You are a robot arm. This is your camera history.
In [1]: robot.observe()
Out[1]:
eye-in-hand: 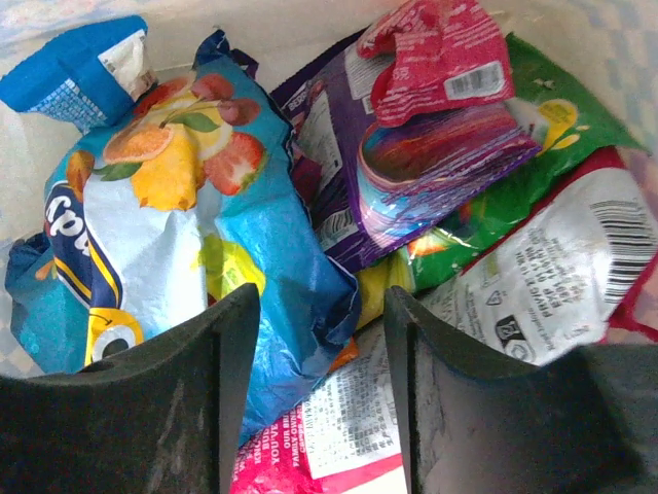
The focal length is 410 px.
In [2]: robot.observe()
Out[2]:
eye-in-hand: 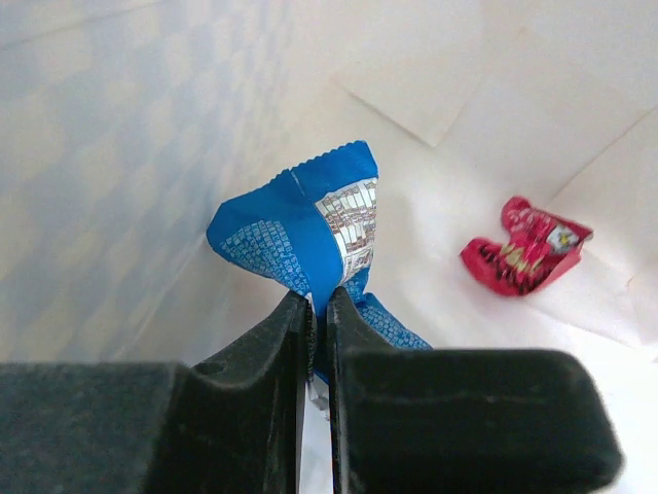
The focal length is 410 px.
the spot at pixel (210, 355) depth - 9.5 in
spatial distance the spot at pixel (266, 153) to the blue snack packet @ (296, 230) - 5.9 in
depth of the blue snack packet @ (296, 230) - 5.3 in
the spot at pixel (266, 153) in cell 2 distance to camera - 10.7 in
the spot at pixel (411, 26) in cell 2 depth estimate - 12.2 in
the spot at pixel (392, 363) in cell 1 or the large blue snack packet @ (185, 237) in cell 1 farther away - the large blue snack packet @ (185, 237) in cell 1
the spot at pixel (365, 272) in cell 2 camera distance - 5.8 in
